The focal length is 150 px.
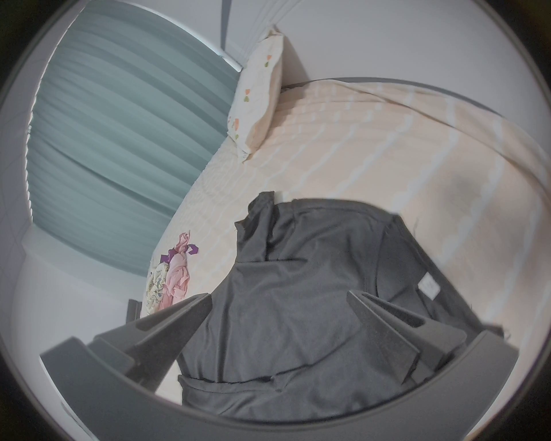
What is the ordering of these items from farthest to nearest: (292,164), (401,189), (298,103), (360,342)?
(298,103) > (292,164) > (401,189) > (360,342)

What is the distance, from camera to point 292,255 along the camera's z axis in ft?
0.64

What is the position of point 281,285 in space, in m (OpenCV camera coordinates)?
(0.009, 0.087, 0.192)

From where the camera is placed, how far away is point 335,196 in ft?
0.68

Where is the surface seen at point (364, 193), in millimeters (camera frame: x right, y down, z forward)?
(120, -36, 179)

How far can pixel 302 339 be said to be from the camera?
0.14 metres

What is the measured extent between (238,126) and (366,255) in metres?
0.53

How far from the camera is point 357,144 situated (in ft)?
0.70

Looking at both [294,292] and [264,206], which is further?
[264,206]

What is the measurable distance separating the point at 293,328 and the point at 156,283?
0.57 m

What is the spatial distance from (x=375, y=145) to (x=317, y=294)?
0.759 ft

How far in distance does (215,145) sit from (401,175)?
1485mm

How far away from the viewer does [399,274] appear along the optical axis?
113 millimetres

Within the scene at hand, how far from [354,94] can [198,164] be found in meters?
1.44

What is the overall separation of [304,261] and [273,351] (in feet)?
0.43

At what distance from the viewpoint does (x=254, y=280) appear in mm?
223

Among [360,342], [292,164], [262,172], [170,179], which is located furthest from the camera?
[170,179]

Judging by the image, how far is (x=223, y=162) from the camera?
0.68 meters

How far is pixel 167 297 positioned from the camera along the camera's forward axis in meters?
0.47

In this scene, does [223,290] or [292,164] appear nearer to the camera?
[223,290]

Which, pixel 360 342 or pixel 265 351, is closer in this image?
pixel 360 342

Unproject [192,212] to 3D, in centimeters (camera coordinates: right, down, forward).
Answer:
(-43.3, -4.5, 72.0)

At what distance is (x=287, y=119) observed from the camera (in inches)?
16.42
